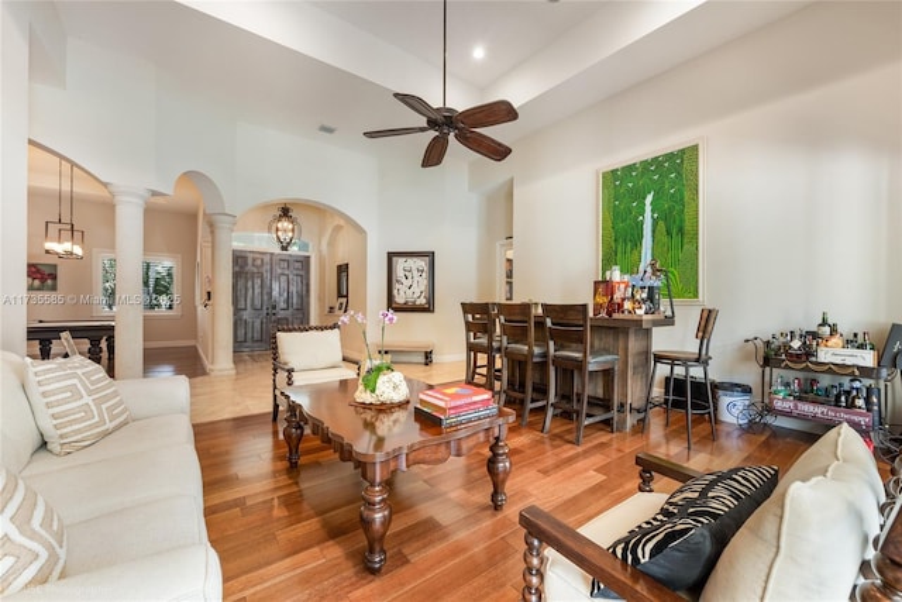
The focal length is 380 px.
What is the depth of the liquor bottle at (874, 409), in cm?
276.8
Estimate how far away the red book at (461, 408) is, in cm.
190.2
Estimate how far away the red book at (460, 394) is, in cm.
195.9
